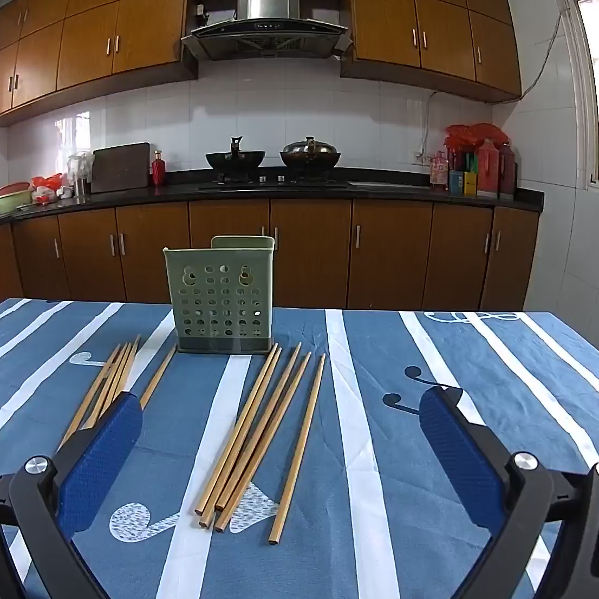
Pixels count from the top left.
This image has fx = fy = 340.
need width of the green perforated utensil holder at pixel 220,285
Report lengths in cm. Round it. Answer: ~13 cm
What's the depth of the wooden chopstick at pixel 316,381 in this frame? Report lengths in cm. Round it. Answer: ~38 cm
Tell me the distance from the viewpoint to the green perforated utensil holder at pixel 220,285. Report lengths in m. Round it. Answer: ~0.40 m
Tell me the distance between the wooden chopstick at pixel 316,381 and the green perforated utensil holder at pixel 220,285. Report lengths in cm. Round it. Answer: ~16 cm
